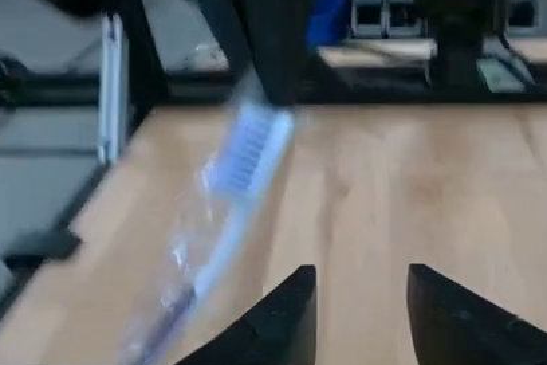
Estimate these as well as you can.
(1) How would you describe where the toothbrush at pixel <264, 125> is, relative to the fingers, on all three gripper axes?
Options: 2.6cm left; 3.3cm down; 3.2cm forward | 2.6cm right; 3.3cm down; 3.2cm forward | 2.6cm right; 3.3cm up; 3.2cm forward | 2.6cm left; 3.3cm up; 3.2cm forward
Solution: 2.6cm left; 3.3cm up; 3.2cm forward
